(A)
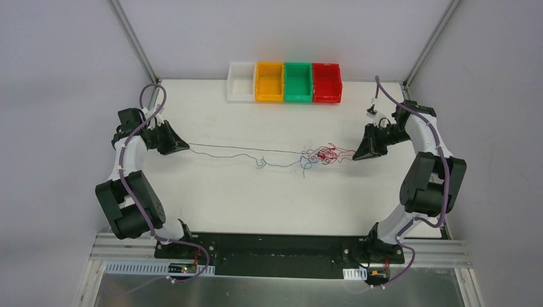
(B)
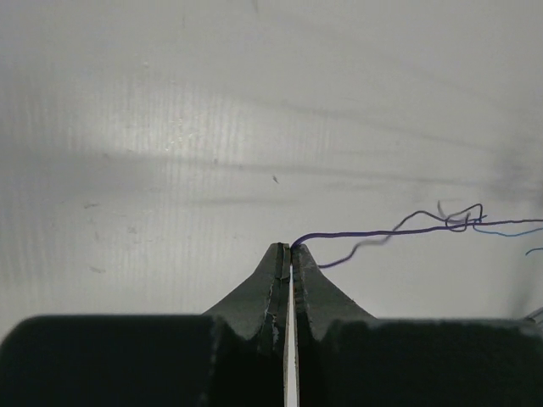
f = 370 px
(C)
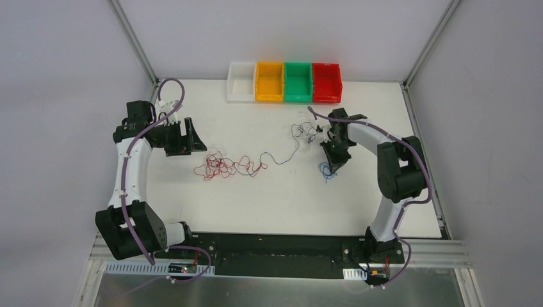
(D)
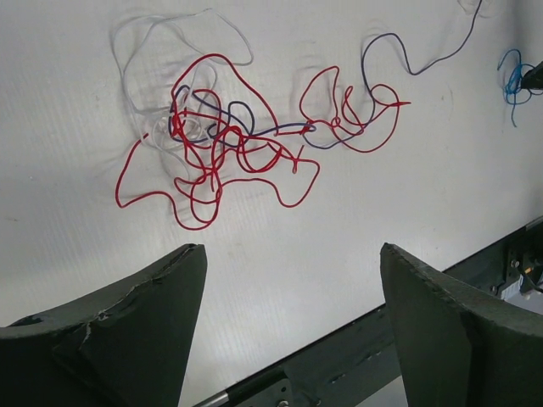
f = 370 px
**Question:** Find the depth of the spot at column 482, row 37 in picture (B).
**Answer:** 373 mm

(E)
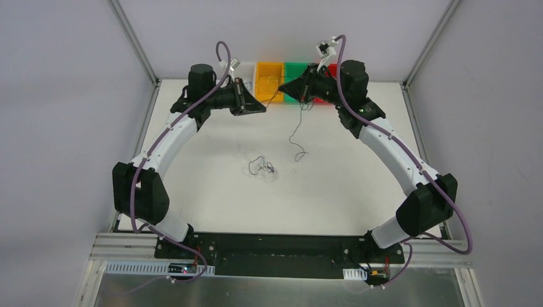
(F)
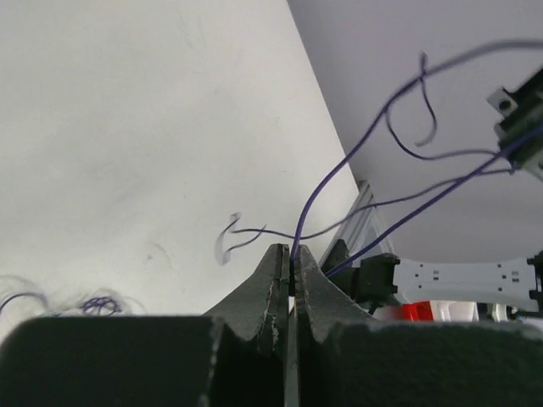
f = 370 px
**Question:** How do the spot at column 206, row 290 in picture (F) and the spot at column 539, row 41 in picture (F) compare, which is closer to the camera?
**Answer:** The spot at column 206, row 290 in picture (F)

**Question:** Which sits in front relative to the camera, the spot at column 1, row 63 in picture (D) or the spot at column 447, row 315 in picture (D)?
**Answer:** The spot at column 447, row 315 in picture (D)

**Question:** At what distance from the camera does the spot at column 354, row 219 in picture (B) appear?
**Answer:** 341 mm

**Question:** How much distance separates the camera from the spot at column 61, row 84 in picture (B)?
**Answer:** 198 mm

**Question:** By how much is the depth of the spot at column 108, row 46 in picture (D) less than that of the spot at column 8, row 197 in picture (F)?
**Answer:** 58 mm

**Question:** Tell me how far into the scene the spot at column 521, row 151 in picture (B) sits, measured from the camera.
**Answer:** 485 mm

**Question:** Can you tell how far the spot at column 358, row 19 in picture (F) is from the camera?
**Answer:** 684 mm

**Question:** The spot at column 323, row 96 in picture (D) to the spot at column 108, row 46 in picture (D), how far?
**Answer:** 183 mm

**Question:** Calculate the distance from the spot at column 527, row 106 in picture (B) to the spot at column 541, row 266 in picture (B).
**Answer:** 359 mm

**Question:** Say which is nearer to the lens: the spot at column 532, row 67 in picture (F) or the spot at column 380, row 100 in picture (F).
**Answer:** The spot at column 532, row 67 in picture (F)

